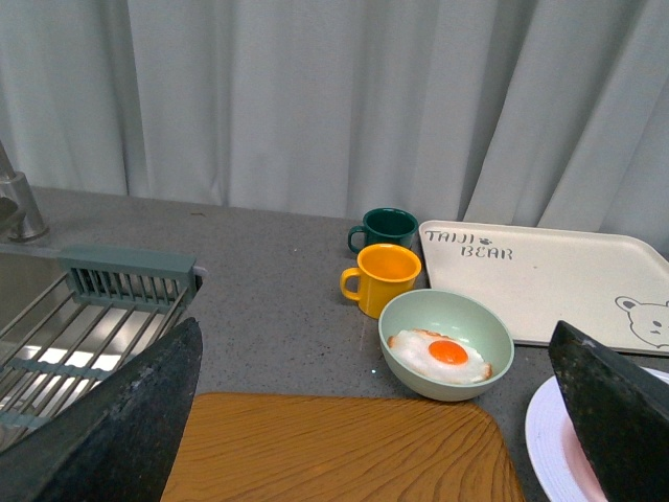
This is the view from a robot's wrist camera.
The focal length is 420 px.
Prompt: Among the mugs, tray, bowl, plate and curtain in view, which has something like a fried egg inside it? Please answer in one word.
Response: Bowl

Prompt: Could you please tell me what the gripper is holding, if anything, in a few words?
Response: Nothing at all

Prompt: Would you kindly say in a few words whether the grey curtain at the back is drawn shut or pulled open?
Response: Drawn shut

Prompt: Estimate, in the real 3D scene, the distance from point (382, 44) to the sink rack located at (127, 283). Spell it out.
Response: twenty inches

Prompt: Which of these two is further from the camera: point (292, 183), the sink rack located at (127, 283)?
Response: point (292, 183)

